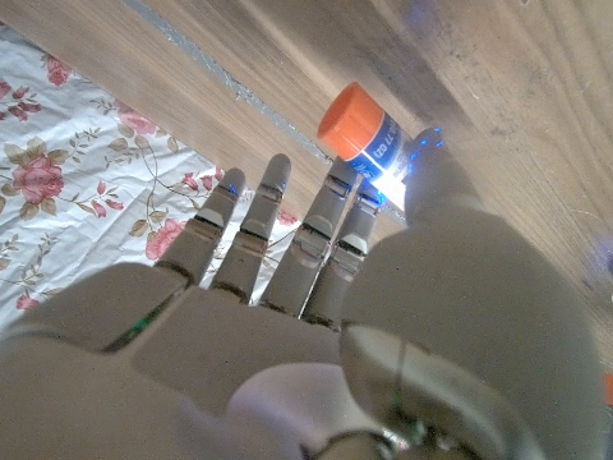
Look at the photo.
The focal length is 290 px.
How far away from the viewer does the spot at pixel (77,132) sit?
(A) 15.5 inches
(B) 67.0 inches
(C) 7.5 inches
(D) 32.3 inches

(A) 15.5 inches

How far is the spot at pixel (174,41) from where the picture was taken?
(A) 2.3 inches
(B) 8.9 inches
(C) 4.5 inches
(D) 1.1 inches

(B) 8.9 inches

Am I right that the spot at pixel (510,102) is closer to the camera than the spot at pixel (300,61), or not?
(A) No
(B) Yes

(B) Yes

